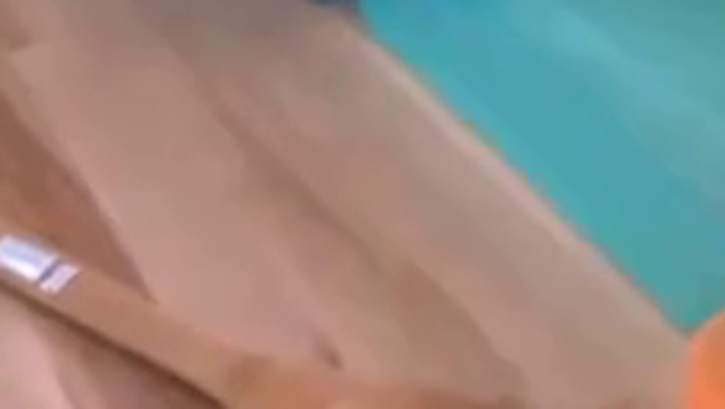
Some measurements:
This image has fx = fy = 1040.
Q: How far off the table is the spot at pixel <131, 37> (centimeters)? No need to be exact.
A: 0 centimeters
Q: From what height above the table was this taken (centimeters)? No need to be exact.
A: 28 centimeters
